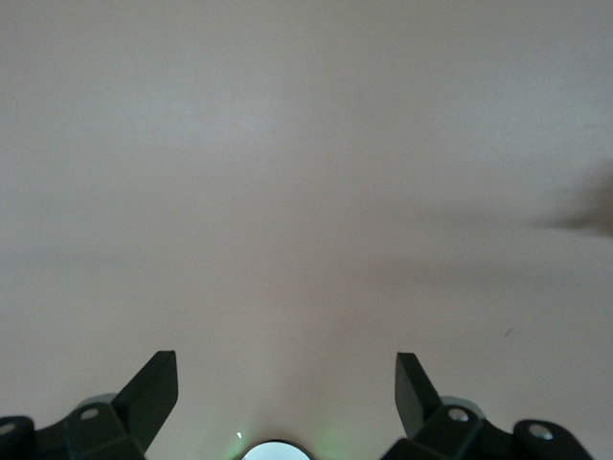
Report the depth value at the spot at pixel (539,404).
A: 1390mm
B: 637mm
B
From the camera's point of view, is the spot at pixel (193,355) or the spot at pixel (234,43) farther away?
A: the spot at pixel (193,355)
B: the spot at pixel (234,43)
A
the depth at the spot at pixel (545,80)?
A: 945mm
B: 305mm
C: 1663mm
D: 537mm
D
What's the depth to the spot at pixel (494,370)?
A: 1000mm
B: 1582mm
C: 632mm
D: 2504mm
C
How far does the spot at pixel (295,333) lie from the point of view of this shot?
A: 1949mm
B: 1121mm
C: 371mm
D: 645mm
D
Please report the distance between the lens and the spot at pixel (217,348).
A: 205mm
B: 369mm
C: 662mm
D: 114mm
C
